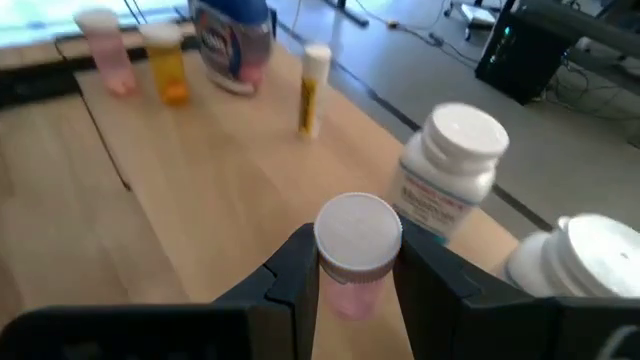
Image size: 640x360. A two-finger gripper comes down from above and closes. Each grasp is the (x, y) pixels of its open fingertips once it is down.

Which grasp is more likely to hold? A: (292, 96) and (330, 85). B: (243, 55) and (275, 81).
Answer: A

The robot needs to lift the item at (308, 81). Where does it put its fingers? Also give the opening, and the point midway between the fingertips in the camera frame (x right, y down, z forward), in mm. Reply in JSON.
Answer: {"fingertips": [[284, 86], [340, 94]], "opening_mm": 40, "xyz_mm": [-10, -64, 233]}

